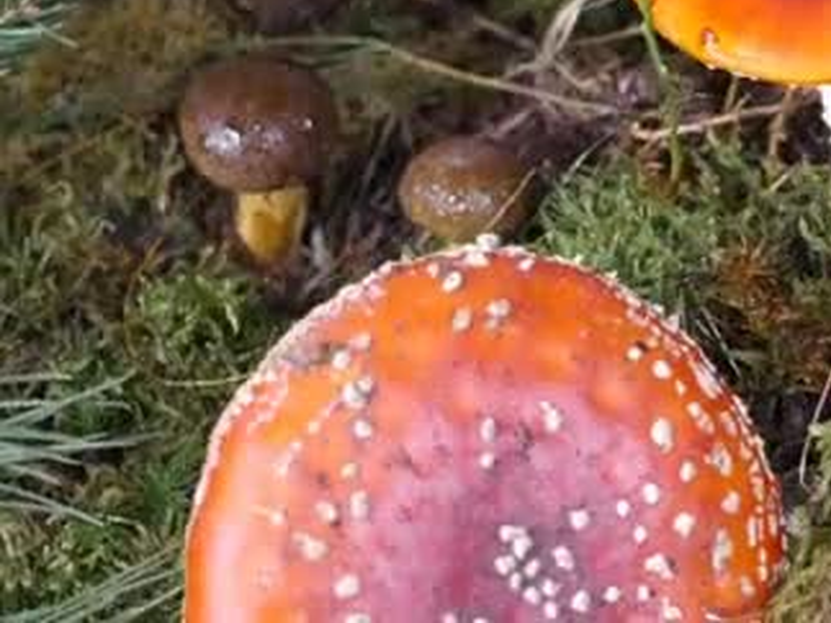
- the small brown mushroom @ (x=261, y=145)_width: 4.3 cm
